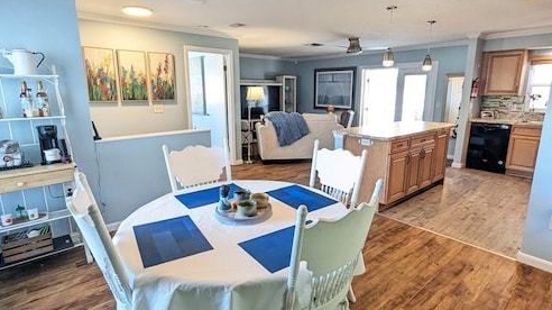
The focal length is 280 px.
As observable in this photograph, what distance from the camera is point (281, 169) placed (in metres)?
5.19

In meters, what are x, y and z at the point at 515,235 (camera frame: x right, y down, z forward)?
(2.36, 0.79, 2.78)

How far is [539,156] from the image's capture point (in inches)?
85.1

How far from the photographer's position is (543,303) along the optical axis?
1.89 meters

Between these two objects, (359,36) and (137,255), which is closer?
(137,255)

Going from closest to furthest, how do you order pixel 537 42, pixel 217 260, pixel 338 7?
pixel 217 260 < pixel 338 7 < pixel 537 42

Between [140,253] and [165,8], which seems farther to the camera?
[165,8]

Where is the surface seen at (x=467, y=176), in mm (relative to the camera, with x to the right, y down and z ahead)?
(3198, 358, 4680)

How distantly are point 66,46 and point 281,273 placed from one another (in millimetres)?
2568

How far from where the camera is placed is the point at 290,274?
3.20 ft

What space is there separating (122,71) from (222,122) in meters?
1.85

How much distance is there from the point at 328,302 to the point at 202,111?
5206 millimetres

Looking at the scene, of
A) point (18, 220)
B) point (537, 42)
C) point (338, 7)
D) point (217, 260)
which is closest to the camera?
point (217, 260)

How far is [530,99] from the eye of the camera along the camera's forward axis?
4.87 meters

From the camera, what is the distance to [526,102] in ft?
16.1

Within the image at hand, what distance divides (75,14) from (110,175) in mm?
1463

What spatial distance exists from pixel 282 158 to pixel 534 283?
3969 mm

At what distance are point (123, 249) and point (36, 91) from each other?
1.95 metres

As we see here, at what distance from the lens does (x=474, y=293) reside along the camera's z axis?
199 cm

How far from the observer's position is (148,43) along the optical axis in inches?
156

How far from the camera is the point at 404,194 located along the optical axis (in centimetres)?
353

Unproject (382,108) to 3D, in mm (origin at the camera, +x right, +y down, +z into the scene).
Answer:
(2705, -1197, 7109)

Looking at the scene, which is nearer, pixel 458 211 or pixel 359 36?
pixel 458 211
